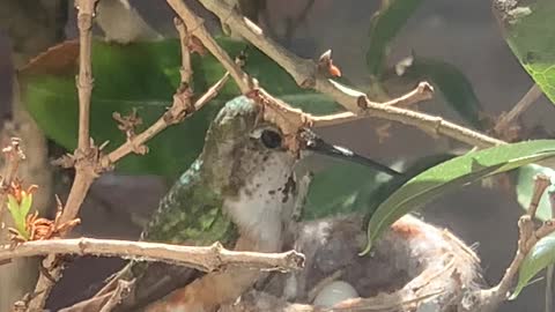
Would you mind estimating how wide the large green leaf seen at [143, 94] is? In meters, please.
About 0.026 m
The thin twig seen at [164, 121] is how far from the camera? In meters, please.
About 0.280 m
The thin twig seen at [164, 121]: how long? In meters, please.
About 0.027 m
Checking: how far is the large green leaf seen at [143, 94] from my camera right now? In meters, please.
About 0.326 m
